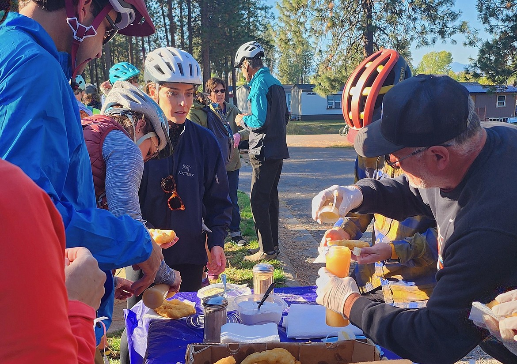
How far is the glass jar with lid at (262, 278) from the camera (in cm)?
302.0
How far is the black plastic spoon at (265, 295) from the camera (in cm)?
283.2
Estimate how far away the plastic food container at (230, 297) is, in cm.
321.5
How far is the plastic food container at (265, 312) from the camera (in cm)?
270.9
